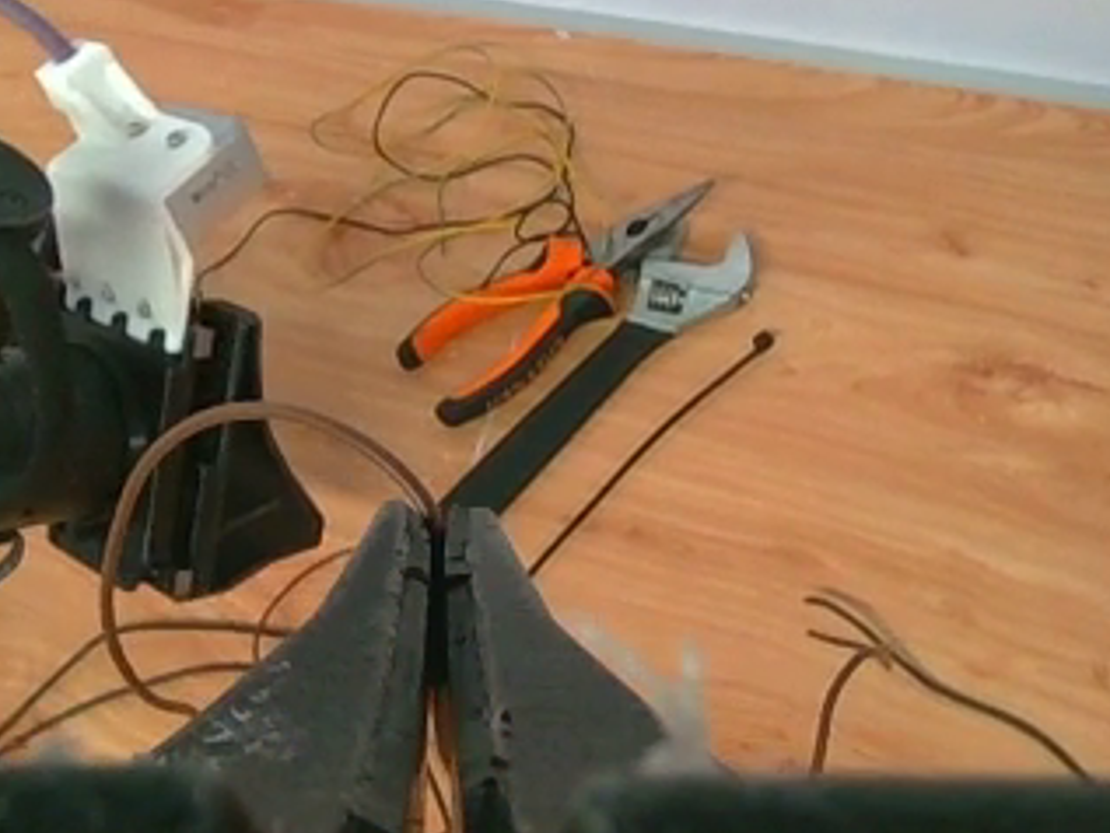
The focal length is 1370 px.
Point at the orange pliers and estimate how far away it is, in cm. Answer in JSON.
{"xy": [579, 271], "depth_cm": 60.4}
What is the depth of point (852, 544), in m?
0.53
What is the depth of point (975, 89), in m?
0.63
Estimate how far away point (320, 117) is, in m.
0.74
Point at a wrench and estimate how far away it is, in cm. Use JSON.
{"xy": [681, 295], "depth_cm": 59.8}
